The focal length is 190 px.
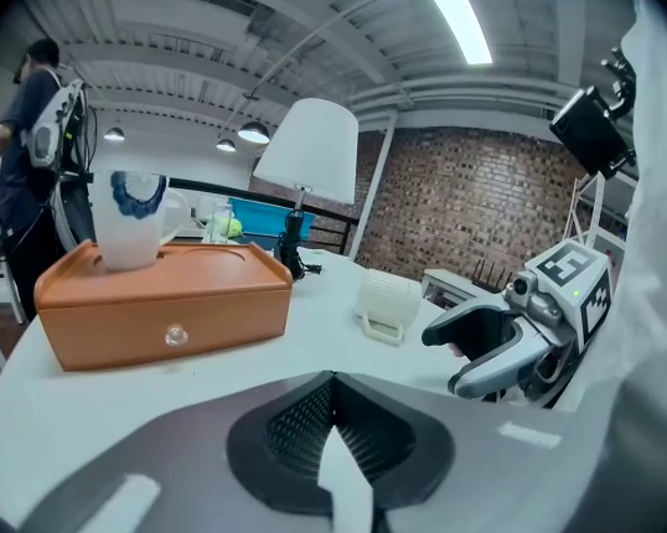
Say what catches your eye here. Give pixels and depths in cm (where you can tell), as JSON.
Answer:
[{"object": "box", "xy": [160, 298], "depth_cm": 11.6}, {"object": "mug", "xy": [134, 218]}]

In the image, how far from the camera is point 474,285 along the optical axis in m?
1.287

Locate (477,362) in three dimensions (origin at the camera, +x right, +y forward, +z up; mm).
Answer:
(118, 119, -77)

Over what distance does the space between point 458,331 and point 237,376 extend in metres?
0.243

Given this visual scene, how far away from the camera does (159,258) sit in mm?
168

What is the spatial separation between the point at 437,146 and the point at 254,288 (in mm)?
2579

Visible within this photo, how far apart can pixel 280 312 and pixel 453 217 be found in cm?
213.2

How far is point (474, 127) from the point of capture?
152.0cm

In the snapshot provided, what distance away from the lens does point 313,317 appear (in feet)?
0.931

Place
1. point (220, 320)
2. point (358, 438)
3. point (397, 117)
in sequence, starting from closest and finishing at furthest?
point (358, 438) → point (220, 320) → point (397, 117)

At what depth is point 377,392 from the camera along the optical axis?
0.076 meters

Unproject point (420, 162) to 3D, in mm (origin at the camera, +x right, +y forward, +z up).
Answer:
(1058, 2027, 1272)

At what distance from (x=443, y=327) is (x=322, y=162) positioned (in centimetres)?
30.7

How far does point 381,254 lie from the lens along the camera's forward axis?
240.8 centimetres

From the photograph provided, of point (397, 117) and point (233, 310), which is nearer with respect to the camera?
point (233, 310)

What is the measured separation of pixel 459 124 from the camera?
5.344 feet

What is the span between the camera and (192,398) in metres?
0.108

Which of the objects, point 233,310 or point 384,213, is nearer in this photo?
point 233,310
